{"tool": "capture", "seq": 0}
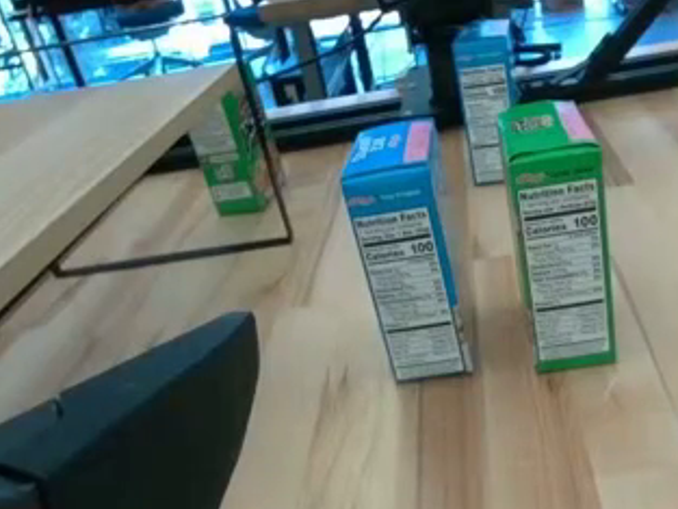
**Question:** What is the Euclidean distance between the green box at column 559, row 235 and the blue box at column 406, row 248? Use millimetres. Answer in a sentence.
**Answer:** That's roughly 77 millimeters.

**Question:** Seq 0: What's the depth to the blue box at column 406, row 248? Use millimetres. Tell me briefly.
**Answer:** 353 millimeters from the camera.

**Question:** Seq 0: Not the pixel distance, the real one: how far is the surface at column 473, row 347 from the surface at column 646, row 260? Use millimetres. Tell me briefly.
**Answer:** Looks like 137 millimeters.

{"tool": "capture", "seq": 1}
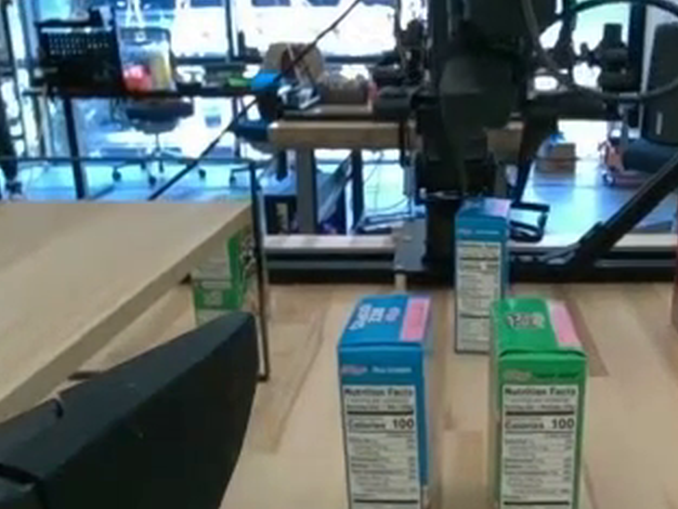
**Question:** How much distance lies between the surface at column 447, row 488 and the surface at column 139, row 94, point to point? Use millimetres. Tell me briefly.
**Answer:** Roughly 3971 millimeters in a straight line.

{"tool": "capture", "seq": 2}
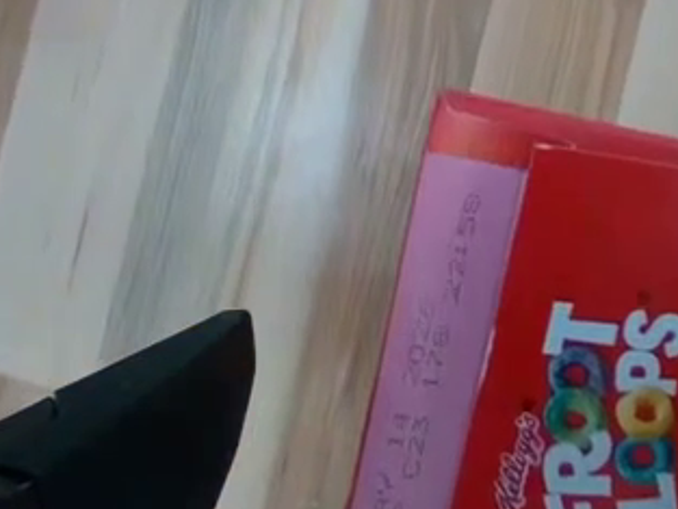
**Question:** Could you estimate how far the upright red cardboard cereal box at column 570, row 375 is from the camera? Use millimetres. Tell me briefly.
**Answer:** About 106 millimeters.

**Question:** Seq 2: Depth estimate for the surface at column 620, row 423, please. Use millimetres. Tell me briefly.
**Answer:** Approximately 106 millimeters.

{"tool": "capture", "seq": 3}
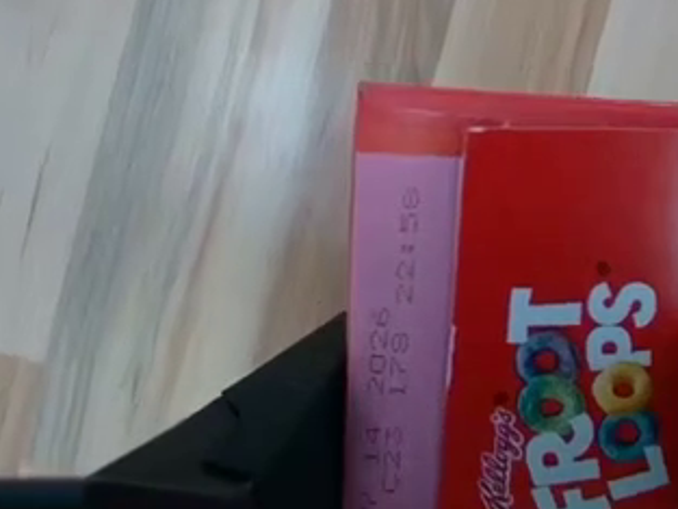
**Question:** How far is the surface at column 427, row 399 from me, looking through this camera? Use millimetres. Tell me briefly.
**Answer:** Depth: 84 millimeters.

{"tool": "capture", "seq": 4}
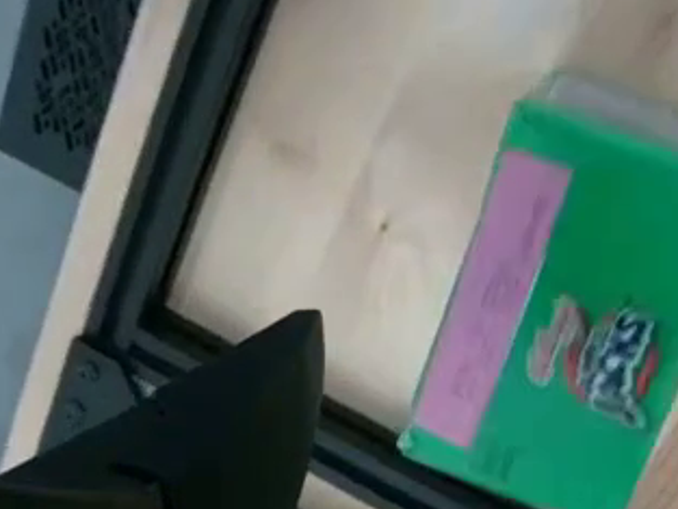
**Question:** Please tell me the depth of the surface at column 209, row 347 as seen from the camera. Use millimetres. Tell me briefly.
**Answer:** Roughly 291 millimeters.

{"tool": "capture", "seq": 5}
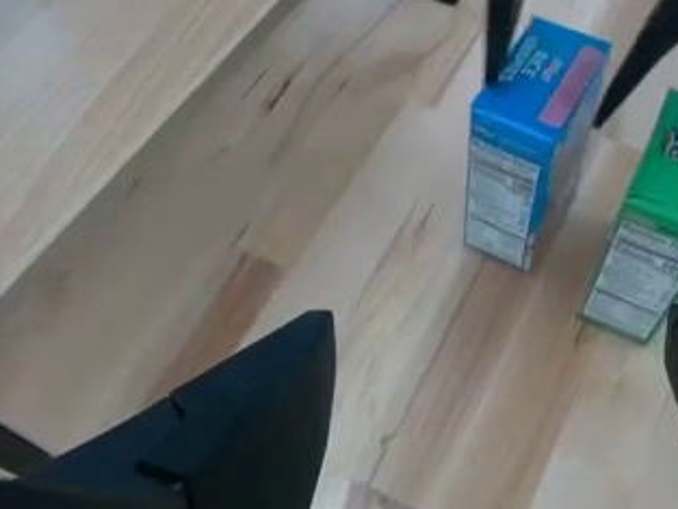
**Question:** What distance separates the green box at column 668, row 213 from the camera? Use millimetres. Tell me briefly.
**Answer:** Approximately 274 millimeters.

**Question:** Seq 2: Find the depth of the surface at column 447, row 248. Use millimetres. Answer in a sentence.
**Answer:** The surface at column 447, row 248 sits about 108 millimeters away.

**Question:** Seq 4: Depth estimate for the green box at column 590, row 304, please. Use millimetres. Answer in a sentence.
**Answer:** The green box at column 590, row 304 sits about 134 millimeters away.

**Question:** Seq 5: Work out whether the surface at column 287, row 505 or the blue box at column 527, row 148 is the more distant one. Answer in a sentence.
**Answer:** That would be the blue box at column 527, row 148.

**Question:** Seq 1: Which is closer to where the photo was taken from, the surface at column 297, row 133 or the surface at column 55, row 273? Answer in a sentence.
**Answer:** That would be the surface at column 55, row 273.

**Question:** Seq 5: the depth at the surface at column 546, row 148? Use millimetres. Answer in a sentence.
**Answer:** The surface at column 546, row 148 sits about 295 millimeters away.

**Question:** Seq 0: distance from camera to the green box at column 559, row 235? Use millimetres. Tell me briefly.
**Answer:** Somewhere near 330 millimeters.

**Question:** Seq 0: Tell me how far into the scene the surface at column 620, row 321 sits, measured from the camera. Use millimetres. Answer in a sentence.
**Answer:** I'd say 395 millimeters.

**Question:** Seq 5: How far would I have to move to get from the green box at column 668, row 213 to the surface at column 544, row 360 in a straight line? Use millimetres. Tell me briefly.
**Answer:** Close to 127 millimeters.

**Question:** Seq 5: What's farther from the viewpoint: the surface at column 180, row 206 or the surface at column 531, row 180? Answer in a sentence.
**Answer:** The surface at column 180, row 206, it's more distant.

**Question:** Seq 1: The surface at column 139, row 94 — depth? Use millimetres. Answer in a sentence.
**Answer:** The surface at column 139, row 94 sits about 4093 millimeters away.

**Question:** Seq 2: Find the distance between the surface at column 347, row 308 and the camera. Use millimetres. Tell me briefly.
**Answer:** Looks like 225 millimeters.

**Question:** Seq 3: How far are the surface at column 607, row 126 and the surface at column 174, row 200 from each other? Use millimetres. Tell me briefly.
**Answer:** ~166 millimeters

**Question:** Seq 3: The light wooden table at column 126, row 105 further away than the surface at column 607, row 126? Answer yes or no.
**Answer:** yes

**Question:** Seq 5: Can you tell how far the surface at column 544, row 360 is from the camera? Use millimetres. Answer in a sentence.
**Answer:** It's about 373 millimeters away.

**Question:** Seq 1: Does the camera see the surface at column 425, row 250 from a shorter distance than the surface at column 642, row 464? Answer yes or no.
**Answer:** no

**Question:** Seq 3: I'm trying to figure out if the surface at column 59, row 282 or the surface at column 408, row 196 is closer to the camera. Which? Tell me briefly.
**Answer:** Closer: the surface at column 408, row 196

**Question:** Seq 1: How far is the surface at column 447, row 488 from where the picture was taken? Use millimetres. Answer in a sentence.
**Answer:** Its depth is about 451 millimeters.

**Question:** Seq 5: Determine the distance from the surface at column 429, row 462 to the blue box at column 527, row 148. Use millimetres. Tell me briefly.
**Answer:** Looks like 165 millimeters.

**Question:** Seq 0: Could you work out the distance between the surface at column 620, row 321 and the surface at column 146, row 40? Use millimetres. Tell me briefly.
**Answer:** ~3618 millimeters

